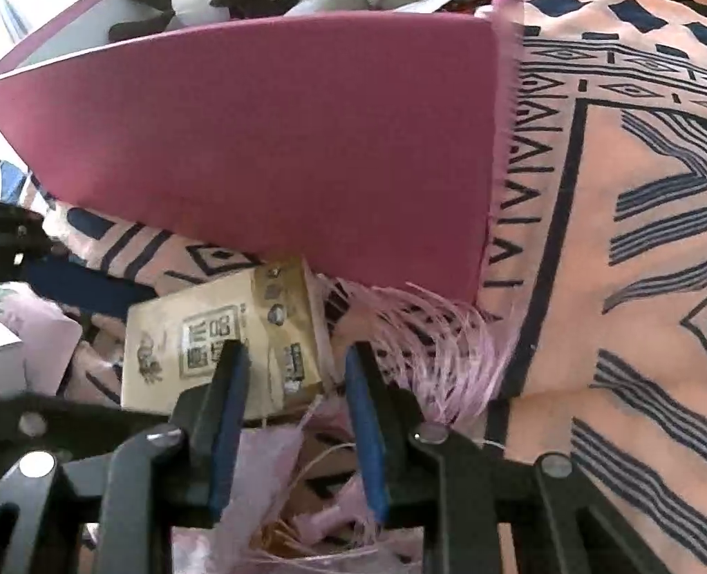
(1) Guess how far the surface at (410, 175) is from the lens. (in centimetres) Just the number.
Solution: 10.5
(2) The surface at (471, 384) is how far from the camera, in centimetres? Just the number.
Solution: 12.1
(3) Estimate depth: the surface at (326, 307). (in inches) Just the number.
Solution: 6.3
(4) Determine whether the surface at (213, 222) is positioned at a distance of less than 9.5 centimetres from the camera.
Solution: nope
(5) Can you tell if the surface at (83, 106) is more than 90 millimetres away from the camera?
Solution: yep
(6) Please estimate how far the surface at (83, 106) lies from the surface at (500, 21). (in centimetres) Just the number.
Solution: 14.9
